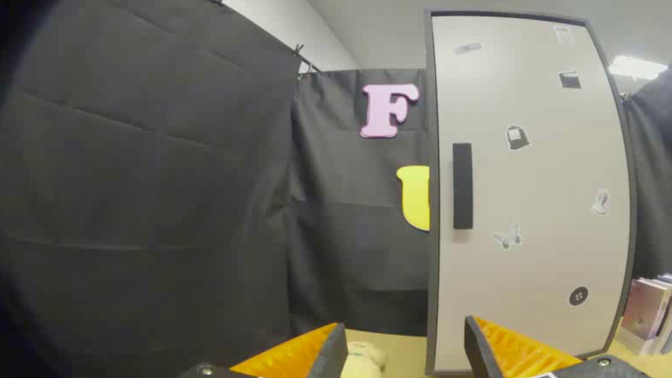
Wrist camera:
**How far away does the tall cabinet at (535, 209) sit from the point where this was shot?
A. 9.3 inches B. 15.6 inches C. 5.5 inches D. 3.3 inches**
B

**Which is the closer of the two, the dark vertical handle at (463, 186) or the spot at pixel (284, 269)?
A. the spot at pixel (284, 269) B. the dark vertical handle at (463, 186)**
B

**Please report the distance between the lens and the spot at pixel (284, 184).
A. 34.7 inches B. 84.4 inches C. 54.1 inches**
C

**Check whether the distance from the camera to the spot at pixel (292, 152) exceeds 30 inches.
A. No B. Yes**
B

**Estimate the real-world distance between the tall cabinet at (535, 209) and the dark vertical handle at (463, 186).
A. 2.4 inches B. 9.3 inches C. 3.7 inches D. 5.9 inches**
D

